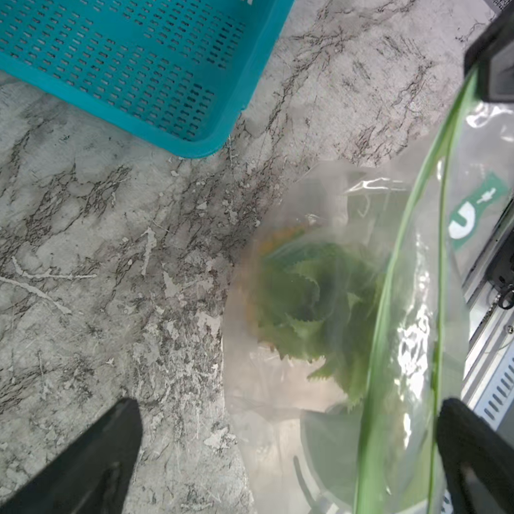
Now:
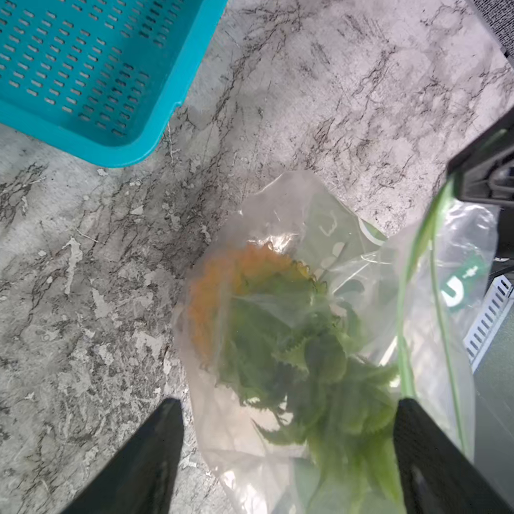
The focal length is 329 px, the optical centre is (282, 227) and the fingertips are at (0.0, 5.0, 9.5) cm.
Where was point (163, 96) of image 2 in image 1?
[232, 99]
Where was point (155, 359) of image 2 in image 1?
[214, 337]
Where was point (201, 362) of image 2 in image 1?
[252, 341]
